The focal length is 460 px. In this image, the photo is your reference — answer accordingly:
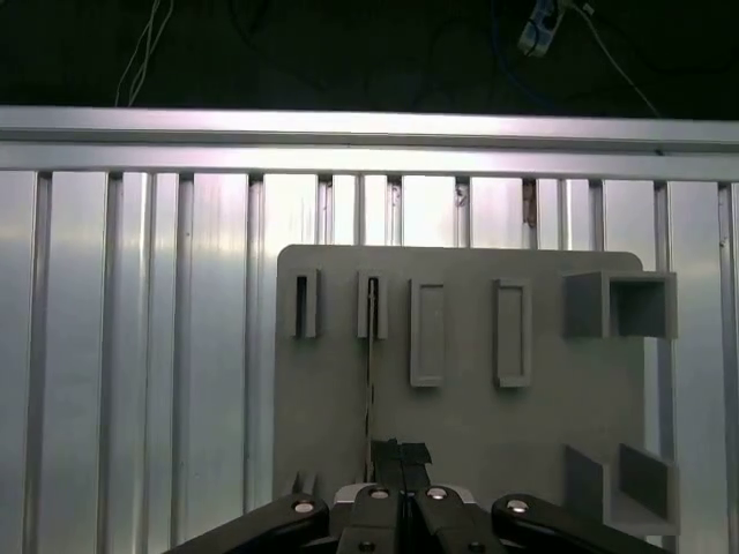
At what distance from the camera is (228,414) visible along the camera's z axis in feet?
0.837

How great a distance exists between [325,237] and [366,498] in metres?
0.172

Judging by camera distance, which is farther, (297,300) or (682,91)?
(682,91)

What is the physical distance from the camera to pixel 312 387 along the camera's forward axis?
251mm

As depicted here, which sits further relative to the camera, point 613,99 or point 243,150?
point 613,99

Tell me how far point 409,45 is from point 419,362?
42.23 inches

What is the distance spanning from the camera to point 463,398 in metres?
0.252

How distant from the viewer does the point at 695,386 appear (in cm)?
26.5

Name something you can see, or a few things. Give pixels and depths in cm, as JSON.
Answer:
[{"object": "tray", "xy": [462, 417], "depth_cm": 25.2}, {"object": "ram stick", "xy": [370, 369], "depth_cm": 24.7}]

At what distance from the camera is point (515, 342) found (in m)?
0.246

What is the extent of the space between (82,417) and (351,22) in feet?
3.685

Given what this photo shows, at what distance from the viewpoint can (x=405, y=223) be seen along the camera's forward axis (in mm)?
264

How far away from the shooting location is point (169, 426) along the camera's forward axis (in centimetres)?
25.3

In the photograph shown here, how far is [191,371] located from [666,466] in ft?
0.820

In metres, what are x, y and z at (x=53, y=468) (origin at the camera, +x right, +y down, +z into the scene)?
(-0.174, 0.102, 0.250)

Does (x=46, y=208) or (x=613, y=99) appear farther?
(x=613, y=99)

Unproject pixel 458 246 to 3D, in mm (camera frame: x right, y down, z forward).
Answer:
(53, -22, 265)

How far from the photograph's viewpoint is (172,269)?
259 millimetres
